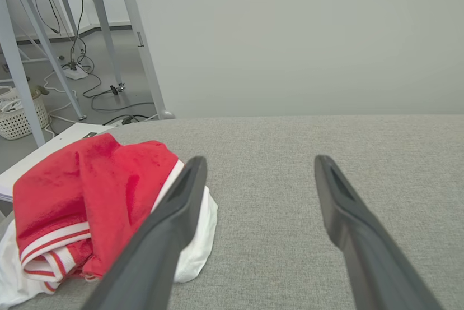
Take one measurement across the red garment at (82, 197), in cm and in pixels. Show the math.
Physical span ≈ 14.0 cm
Endpoints: (26, 275), (120, 146)
Span in pixels = √((120 − 26)² + (275 − 146)²) = 160 px
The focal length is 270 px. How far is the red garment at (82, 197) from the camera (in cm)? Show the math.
Depth = focal length × physical span / span in pixels = 270 × 14.0 / 160 = 23.6 cm
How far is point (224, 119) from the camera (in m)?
0.495
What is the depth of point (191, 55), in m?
0.665
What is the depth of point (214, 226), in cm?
27.3
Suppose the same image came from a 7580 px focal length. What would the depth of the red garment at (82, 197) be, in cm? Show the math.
Depth = focal length × physical span / span in pixels = 7580 × 14.0 / 160 = 663.2 cm
